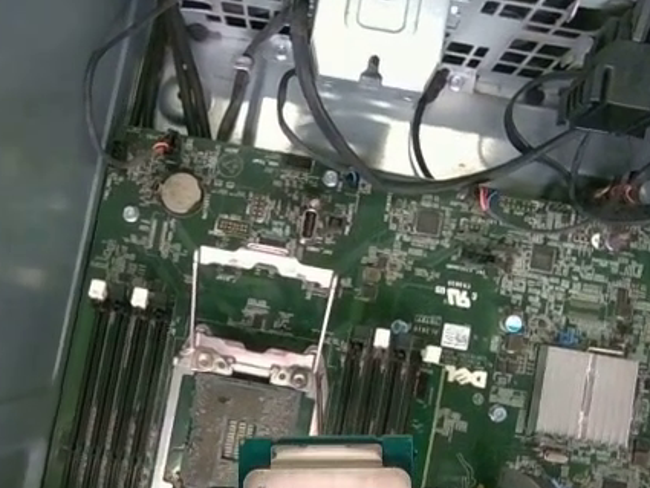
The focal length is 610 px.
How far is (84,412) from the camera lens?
28.3 centimetres

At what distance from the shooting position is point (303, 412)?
288mm

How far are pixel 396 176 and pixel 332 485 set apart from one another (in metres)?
0.184

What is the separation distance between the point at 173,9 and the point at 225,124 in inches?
2.46

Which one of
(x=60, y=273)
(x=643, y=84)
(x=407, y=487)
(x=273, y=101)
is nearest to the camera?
(x=407, y=487)

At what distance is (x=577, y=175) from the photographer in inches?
12.66

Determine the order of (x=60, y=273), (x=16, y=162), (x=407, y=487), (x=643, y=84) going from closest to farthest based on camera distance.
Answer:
1. (x=407, y=487)
2. (x=16, y=162)
3. (x=643, y=84)
4. (x=60, y=273)

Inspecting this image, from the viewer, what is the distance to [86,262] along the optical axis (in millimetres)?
296

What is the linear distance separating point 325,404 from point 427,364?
0.053 meters

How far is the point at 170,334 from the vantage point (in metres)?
0.293

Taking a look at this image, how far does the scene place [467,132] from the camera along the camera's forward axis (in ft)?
1.068

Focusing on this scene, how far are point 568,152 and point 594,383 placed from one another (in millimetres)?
114

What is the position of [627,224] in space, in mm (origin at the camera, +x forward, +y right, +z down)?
(302, 146, -9)

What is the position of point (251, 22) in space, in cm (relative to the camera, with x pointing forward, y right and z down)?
(31.0, -3.7, -11.2)

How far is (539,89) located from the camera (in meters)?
0.332

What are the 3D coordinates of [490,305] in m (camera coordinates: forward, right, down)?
(0.301, 0.081, 0.030)

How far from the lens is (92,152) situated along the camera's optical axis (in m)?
0.285

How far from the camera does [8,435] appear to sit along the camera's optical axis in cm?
24.3

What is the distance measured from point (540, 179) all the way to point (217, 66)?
0.180 m

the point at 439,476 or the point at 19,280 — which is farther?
the point at 439,476

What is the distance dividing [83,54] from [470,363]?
22.6 centimetres

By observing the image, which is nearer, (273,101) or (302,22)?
(302,22)

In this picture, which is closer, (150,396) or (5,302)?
(5,302)
